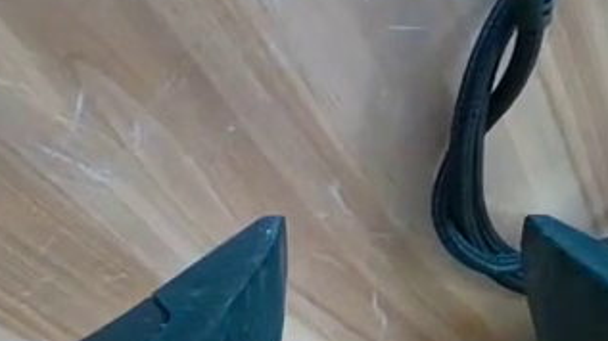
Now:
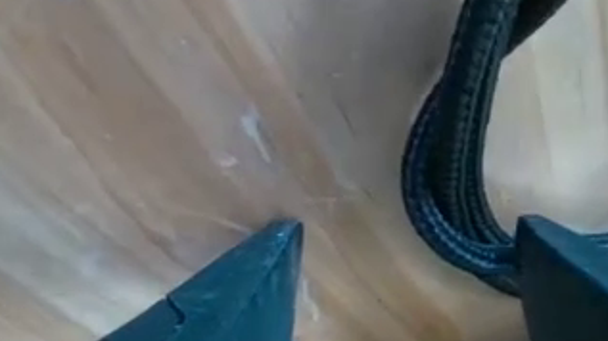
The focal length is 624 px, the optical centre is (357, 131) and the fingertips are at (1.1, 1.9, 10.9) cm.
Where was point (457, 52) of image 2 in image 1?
[454, 135]
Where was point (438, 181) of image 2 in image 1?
[456, 214]
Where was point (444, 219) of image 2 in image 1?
[463, 238]
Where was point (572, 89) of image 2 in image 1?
[538, 144]
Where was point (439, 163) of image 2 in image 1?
[454, 202]
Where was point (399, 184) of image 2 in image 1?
[432, 219]
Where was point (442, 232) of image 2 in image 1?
[463, 247]
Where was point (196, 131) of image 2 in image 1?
[303, 199]
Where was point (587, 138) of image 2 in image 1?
[557, 176]
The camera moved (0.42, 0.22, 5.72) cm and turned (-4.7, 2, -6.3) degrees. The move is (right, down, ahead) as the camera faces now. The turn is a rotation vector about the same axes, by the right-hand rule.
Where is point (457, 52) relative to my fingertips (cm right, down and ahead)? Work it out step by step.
Match in image 1: (454, 135)
Lens distortion: small
Without the rotation = (454, 135) rotated by (4.7, -2, 6.3) degrees = (434, 93)
Parallax in y = 93 - 52 = 41 px
Pixels from centre = 93 - 131 = -38 px
Depth = (focal length · move down - pixels from centre · move ahead) / parallax = (624 · 0.22 - (-38) · 5.72) / 41 = (137.28 - (-217.36)) / 41 = 354.64 / 41 = 8.6 cm
Right of the camera = (x - centre x) · depth / focal length = (457 - 357) · 8.6 / 624 = 1.4 cm
Down from the camera = (y - centre y) · depth / focal length = (52 - 131) · 8.6 / 624 = -1.1 cm
Offset = (right, down, depth) - fingertips = (1.4, -1.1, 8.6) - (1.1, 1.9, 10.9) = (0.3, -3.0, -2.3) cm
Is that point where the fingertips would close? no
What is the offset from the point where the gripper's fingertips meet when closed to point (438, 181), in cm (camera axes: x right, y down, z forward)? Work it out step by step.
Match in image 1: (456, 214)
Lens distortion: small
Without the rotation = (456, 214) rotated by (4.7, -2, 6.3) degrees = (426, 171)
Parallax in x = 426 - 438 = -12 px
Pixels from centre = 426 - 357 = 69 px
Depth = (focal length · move right - pixels from centre · move ahead) / parallax = (624 · 0.42 - 69 · 5.72) / (-12) = (262.08 - 394.68) / (-12) = -132.6 / (-12) = 11.0 cm
Right of the camera = (x - centre x) · depth / focal length = (438 - 357) · 11.0 / 624 = 1.4 cm
Down from the camera = (y - centre y) · depth / focal length = (181 - 131) · 11.0 / 624 = 0.9 cm
Offset = (right, down, depth) - fingertips = (1.4, 0.9, 11.0) - (1.1, 1.9, 10.9) = (0.3, -1.0, 0.1) cm
Is that point where the fingertips would close? maybe
